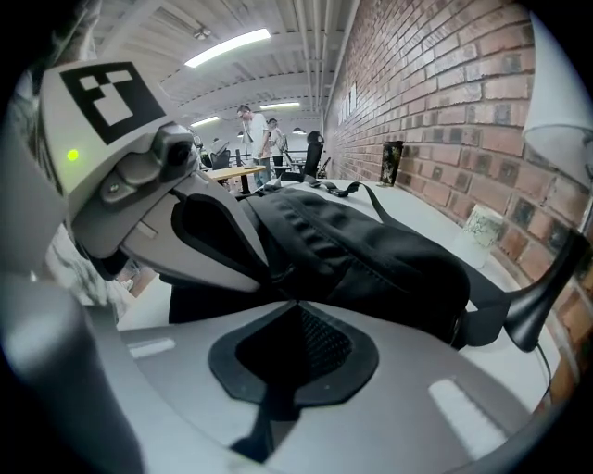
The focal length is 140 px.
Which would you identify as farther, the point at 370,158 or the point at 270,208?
the point at 370,158

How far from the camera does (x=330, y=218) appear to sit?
147 millimetres

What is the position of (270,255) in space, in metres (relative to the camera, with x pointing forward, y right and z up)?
(0.130, -0.027, -0.022)

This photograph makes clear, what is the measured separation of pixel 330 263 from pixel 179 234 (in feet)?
0.343

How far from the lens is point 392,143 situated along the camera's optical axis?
0.444 meters

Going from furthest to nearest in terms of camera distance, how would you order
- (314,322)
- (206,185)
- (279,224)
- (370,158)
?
1. (370,158)
2. (279,224)
3. (206,185)
4. (314,322)

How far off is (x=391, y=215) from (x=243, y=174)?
1.200 meters

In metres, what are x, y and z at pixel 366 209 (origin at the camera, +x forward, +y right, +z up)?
(0.308, 0.159, 0.054)

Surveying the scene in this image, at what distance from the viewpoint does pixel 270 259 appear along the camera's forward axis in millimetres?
128

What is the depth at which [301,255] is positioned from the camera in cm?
10.9

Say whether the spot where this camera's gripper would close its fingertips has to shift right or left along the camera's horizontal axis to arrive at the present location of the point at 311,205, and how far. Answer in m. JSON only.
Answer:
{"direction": "right", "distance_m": 0.023}

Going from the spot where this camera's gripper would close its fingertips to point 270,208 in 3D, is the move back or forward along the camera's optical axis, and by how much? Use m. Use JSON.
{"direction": "forward", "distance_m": 0.058}

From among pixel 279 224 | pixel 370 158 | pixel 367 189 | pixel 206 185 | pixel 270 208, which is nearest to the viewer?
pixel 206 185

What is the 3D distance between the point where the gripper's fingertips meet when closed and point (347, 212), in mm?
111

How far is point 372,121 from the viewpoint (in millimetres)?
732

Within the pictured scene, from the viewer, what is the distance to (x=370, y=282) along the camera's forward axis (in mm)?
82

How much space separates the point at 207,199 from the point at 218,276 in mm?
63

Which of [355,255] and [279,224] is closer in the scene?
[355,255]

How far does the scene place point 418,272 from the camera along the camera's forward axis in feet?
0.224

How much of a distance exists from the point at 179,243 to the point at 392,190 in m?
0.633

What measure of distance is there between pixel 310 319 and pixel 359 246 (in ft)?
0.197

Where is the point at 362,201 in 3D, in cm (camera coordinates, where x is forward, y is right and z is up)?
(35.4, 17.3, 8.4)

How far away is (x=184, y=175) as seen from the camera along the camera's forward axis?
3.43 inches

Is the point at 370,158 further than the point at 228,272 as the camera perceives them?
Yes

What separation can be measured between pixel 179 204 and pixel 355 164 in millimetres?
1466

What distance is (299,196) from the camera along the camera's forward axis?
187mm

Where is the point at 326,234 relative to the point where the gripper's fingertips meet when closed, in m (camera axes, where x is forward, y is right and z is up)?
(0.009, 0.030, 0.051)
